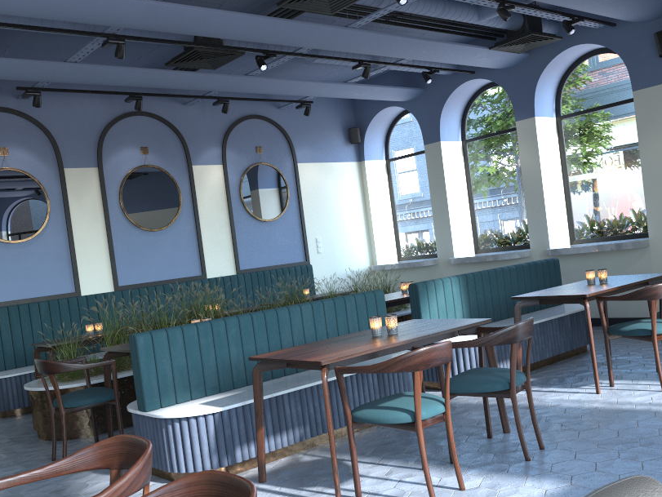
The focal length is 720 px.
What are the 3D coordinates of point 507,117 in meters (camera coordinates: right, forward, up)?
(2.45, 10.11, 1.81)

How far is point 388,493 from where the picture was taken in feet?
12.5

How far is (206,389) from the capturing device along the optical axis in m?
4.84

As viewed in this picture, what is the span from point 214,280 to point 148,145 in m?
1.95

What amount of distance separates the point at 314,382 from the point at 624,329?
2.41m

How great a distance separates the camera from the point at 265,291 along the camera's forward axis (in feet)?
33.7

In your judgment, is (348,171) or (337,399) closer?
(337,399)

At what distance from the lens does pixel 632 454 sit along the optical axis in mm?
3950

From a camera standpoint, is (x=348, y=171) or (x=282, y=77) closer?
(x=282, y=77)

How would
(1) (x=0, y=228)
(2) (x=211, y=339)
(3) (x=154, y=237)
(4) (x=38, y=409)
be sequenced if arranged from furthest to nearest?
1. (3) (x=154, y=237)
2. (1) (x=0, y=228)
3. (4) (x=38, y=409)
4. (2) (x=211, y=339)

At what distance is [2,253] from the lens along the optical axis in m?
8.14

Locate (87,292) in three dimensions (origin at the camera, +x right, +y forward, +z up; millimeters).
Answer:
(-2921, 8711, -531)

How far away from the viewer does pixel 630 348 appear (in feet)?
23.2

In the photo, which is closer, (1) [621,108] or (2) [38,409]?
(2) [38,409]

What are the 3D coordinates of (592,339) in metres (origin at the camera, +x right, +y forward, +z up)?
(1.97, 5.42, -0.69)

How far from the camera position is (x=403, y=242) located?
38.9 feet

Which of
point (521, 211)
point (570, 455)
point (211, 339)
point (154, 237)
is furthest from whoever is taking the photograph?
point (521, 211)

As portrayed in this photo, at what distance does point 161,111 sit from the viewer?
9545 mm

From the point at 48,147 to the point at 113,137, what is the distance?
0.82 m

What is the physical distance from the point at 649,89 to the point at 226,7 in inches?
185

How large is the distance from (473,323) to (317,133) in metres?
7.12

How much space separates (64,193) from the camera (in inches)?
339

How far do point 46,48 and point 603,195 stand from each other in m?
6.82
